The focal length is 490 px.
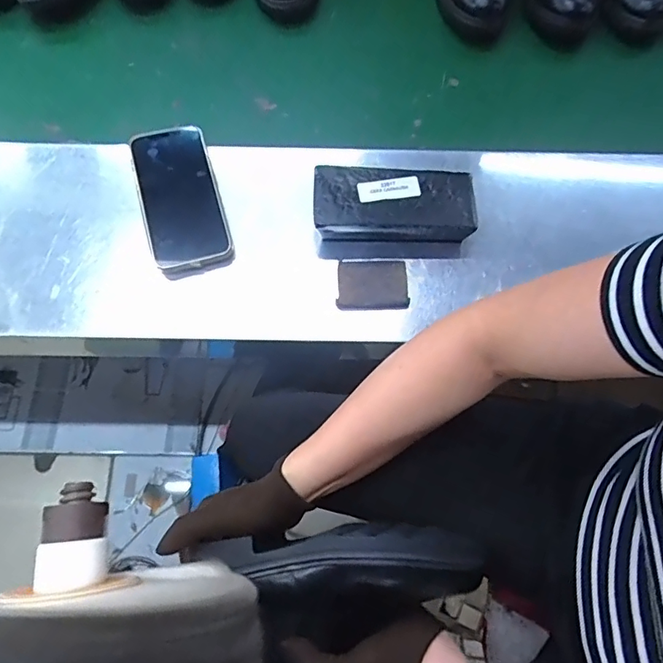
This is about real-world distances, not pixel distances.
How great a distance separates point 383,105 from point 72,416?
103.3 centimetres

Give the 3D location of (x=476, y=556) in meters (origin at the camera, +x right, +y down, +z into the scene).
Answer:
(0.113, 0.176, 0.382)

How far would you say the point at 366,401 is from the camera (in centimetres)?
41.5

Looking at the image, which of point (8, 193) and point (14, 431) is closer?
point (8, 193)

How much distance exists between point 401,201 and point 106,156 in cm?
31.9

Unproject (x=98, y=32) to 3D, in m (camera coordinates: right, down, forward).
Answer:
(-0.308, -0.395, 0.645)

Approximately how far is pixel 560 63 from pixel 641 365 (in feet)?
2.022

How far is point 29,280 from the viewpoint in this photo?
0.497 m

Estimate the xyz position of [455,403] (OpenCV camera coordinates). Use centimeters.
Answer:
(10.4, 6.0, 40.9)

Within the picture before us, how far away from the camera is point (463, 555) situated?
1.243 feet

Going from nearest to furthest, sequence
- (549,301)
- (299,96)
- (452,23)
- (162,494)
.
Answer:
(549,301) → (299,96) → (452,23) → (162,494)

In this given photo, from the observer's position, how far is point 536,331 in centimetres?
33.8

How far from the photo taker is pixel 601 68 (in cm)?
73.8

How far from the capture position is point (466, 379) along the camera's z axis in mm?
395

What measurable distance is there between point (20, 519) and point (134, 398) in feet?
1.118

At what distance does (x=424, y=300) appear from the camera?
1.624ft

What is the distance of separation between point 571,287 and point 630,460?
0.547 feet

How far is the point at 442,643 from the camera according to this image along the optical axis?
0.385 metres

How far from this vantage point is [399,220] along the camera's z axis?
0.482m

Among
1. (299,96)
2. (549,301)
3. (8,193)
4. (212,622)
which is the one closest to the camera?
(212,622)

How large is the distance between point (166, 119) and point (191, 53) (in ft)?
0.316

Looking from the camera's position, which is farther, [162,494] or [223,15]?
[162,494]

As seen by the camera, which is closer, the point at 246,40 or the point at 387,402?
the point at 387,402
